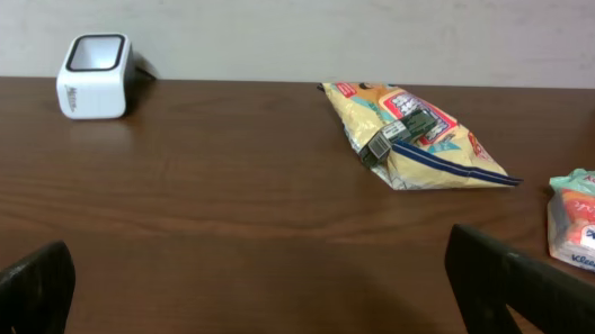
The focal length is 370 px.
What is the fingertip distance to the packet at 580,208 in m? Number only. -> 0.349
